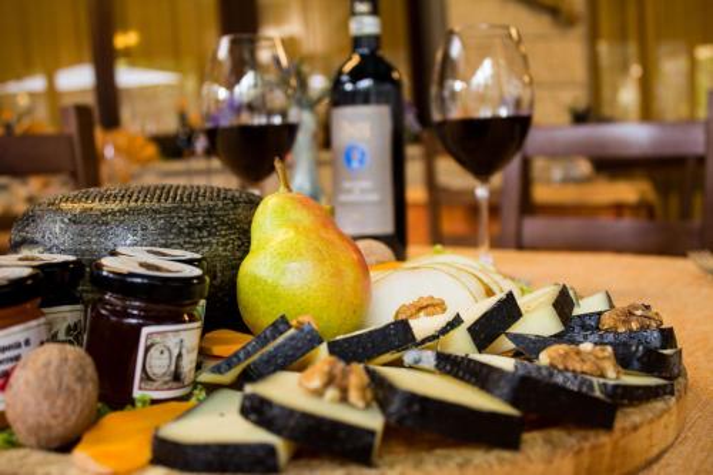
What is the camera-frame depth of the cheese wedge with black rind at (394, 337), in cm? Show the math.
Edges: (331, 354), (460, 316)
Real size parallel to the image plane ≈ 8.4 cm
Apparent size = √((460 - 331)² + (354 - 316)²) = 134 px
Focal length ≈ 830 px
Distance = focal length × real size / apparent size = 830 × 8.4 / 134 = 52.0 cm
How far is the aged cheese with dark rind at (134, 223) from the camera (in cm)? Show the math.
Edges: (10, 230), (241, 262)
Real size parallel to the image plane ≈ 19.1 cm
Apparent size = √((241 - 10)² + (262 - 230)²) = 233 px
Distance = focal length × real size / apparent size = 830 × 19.1 / 233 = 68.0 cm
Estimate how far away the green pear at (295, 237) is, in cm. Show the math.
Edges: (276, 158), (276, 319)
Real size parallel to the image plane ≈ 12.3 cm
Apparent size = 319 - 158 = 161 px
Distance = focal length × real size / apparent size = 830 × 12.3 / 161 = 63.4 cm
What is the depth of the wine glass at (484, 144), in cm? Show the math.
Edges: (481, 23), (481, 260)
Real size parallel to the image plane ≈ 28.6 cm
Apparent size = 260 - 23 = 237 px
Distance = focal length × real size / apparent size = 830 × 28.6 / 237 = 100.2 cm
